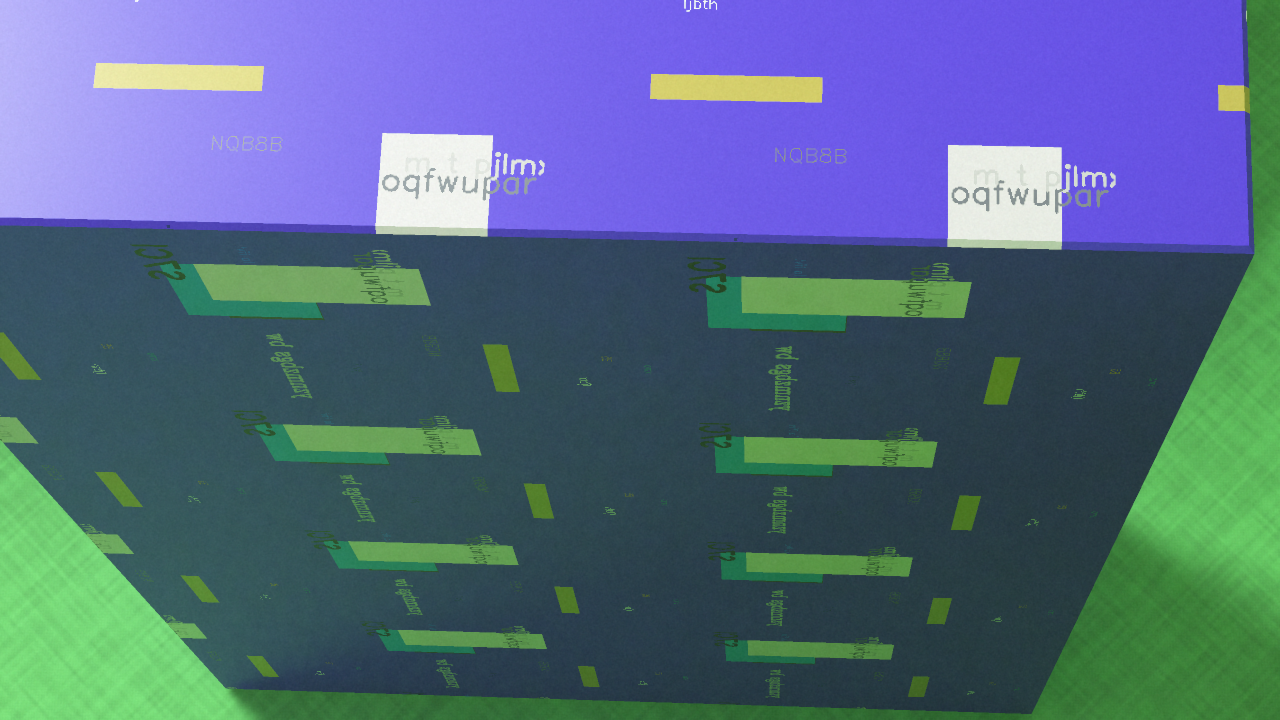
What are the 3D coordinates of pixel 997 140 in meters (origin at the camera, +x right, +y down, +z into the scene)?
(0.046, -0.028, 0.353)

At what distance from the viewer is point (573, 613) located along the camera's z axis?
55.3cm

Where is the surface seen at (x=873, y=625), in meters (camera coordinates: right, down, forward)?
(0.047, 0.053, 0.552)

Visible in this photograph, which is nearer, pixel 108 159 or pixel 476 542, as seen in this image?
pixel 108 159

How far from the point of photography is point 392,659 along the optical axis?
0.60m

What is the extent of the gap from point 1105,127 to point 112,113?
0.421 ft

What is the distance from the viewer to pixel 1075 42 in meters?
0.36

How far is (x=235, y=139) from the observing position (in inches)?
14.06

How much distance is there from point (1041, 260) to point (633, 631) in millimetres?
231

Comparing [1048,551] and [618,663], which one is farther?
[618,663]

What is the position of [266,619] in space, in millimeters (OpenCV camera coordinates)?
(-77, 54, 569)

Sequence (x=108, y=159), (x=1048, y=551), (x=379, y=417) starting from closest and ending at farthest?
1. (x=108, y=159)
2. (x=379, y=417)
3. (x=1048, y=551)

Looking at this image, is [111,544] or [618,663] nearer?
[111,544]

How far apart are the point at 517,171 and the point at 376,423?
90 millimetres

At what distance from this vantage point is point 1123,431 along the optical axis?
1.381ft

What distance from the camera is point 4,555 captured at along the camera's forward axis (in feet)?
2.15

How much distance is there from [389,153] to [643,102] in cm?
3.3

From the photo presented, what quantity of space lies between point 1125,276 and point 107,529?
0.22 m

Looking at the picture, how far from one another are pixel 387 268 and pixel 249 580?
18.6 centimetres

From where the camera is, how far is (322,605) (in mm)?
555

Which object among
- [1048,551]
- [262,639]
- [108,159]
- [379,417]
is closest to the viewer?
[108,159]

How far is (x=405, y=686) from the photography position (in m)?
0.63

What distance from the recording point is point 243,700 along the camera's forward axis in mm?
641
